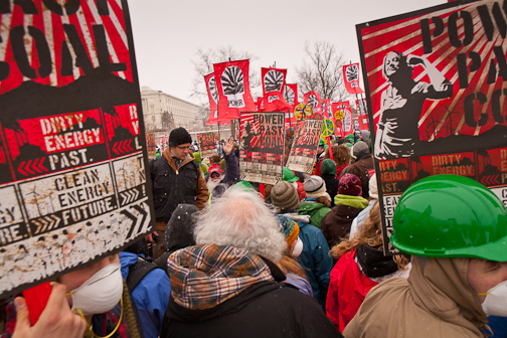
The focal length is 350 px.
depth of the red winter jacket at column 346, row 291
Use a full sentence.
Answer:
The camera depth at the red winter jacket at column 346, row 291 is 1.68 m.
distance from camera to the plaid scarf at column 212, row 275? Use a full sentence.
Answer:
From the viewpoint of this photo, the plaid scarf at column 212, row 275 is 1.11 m away.
What is the distance between the camera and the blue jacket at column 314, row 257? Use a full sentence.
Answer:
The camera is separated from the blue jacket at column 314, row 257 by 2.15 m.
